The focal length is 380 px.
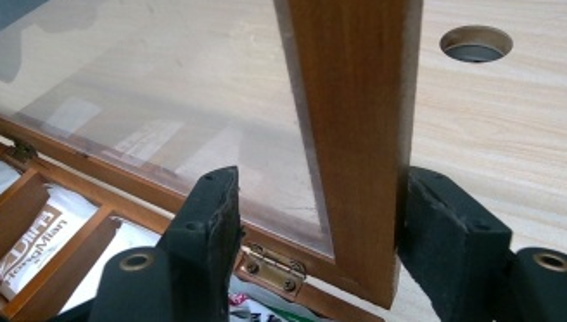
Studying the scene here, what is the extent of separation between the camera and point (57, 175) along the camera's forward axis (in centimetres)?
19.6

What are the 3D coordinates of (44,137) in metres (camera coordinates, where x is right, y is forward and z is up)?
(-0.127, 0.199, 0.012)

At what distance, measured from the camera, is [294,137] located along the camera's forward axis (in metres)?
0.079

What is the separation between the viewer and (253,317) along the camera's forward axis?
13.3 cm

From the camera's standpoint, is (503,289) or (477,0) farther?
(477,0)

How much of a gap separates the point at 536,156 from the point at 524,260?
0.179 meters

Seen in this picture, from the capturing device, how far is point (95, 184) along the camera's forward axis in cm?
18.6

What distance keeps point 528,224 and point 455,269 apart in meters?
0.147

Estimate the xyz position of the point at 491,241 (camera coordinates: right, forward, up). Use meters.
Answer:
(0.037, 0.066, -0.014)

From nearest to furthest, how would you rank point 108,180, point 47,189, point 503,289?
1. point 503,289
2. point 108,180
3. point 47,189

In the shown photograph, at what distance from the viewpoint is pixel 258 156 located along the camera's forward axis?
0.304 ft

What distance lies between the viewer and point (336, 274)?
12.2cm

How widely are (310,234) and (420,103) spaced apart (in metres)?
0.181

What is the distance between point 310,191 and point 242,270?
65 mm

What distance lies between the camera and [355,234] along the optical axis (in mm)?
88

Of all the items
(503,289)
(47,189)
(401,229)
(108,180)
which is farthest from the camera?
(47,189)

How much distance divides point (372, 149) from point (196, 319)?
0.047 meters

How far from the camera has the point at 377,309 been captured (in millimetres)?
172

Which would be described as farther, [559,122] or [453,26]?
[453,26]

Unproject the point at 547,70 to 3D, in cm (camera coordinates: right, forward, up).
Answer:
(17.8, 25.2, 6.1)

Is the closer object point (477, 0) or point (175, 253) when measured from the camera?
point (175, 253)

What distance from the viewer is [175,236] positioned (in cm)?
7.0

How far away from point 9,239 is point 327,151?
19.8cm
